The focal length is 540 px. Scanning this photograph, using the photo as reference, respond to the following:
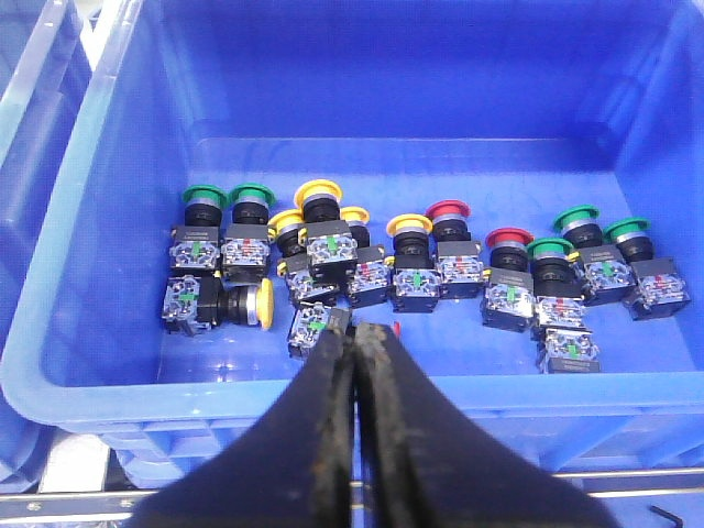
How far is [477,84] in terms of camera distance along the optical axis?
47.5cm

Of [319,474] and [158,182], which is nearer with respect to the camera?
[319,474]

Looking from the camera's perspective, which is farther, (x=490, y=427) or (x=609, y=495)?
(x=609, y=495)

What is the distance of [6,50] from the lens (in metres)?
0.428

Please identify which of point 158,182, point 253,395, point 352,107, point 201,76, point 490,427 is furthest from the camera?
point 352,107

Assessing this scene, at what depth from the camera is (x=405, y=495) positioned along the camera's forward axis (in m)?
0.064

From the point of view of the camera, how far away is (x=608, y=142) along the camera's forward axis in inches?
20.45

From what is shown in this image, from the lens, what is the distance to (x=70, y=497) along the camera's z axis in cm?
33.0

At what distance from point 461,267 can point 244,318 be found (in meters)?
0.167

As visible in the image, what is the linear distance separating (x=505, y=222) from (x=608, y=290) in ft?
0.337

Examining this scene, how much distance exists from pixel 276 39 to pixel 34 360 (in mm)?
300

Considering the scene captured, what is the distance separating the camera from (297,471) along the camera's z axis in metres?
0.060

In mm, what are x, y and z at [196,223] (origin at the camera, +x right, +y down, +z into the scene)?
(-123, -12, 425)

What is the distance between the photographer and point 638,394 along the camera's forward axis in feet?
0.753

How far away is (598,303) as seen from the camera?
0.425m

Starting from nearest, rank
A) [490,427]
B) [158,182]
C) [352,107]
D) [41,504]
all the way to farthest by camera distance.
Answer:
[490,427] < [41,504] < [158,182] < [352,107]

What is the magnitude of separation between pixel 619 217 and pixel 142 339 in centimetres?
40.4

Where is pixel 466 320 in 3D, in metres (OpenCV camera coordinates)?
(0.089, 0.063, 0.421)

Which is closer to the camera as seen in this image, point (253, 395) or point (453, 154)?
point (253, 395)

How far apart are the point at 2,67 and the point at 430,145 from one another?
372mm

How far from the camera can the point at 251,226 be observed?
0.422m

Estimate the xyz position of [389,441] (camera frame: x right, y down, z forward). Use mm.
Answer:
(5, 27, 73)

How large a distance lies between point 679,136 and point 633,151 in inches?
2.42
